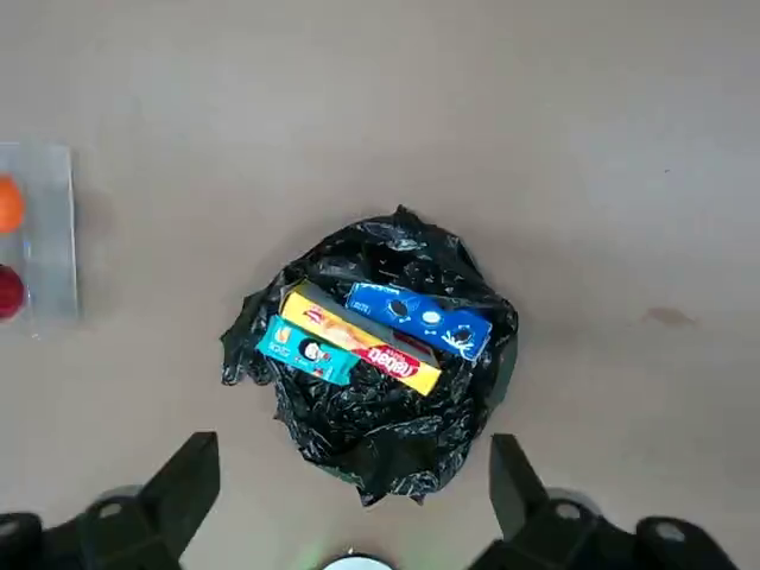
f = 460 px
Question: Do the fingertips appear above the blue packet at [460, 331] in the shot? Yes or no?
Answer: No

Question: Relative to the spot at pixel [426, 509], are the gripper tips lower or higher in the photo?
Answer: Higher

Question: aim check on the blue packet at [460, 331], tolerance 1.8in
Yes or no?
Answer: No

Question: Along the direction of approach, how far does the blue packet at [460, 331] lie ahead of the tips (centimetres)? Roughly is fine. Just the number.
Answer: 40

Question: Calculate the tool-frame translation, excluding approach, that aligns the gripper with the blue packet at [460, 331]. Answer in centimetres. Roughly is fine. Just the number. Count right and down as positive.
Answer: [10, 5]

